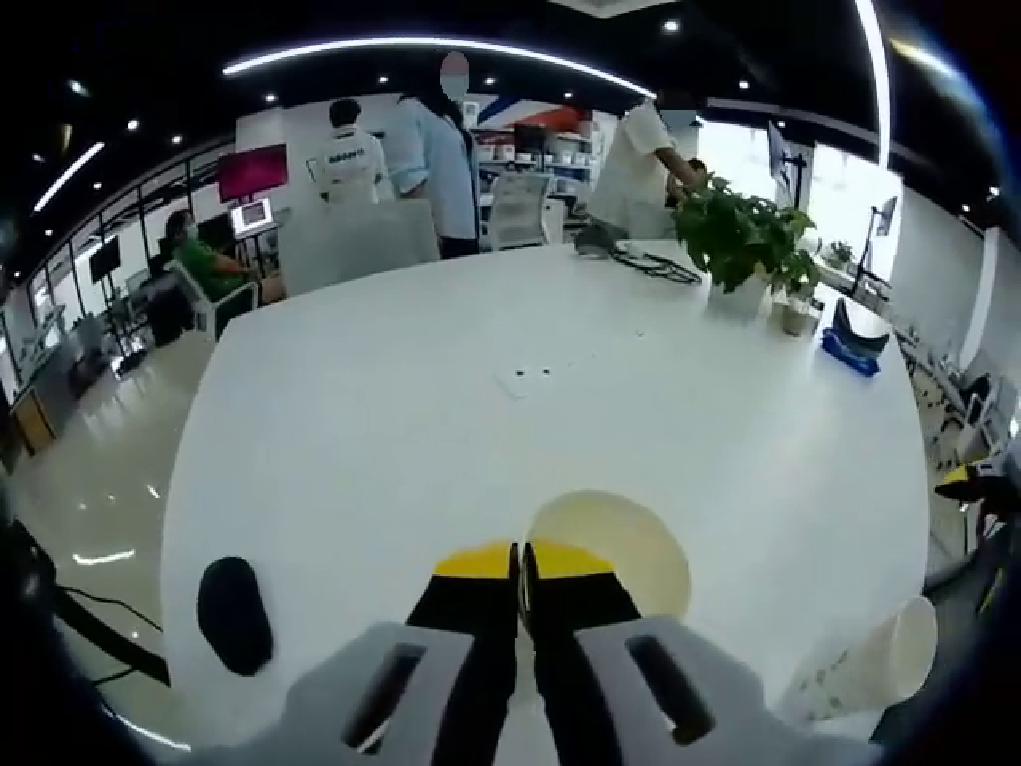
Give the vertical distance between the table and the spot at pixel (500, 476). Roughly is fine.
0.00 m
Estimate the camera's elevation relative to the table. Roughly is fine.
0.24 m
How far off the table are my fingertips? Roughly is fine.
0.13 m
